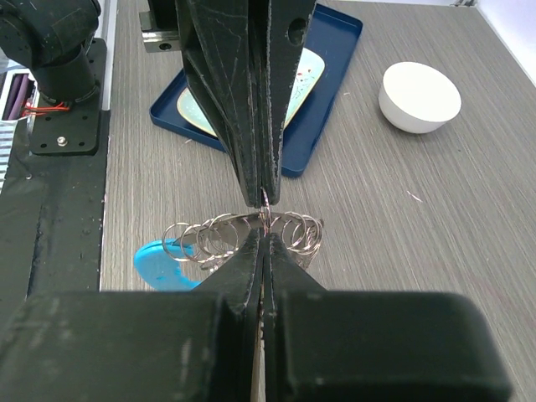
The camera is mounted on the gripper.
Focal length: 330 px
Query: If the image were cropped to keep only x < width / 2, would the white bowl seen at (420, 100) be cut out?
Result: Yes.
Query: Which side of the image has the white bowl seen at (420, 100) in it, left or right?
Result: Right.
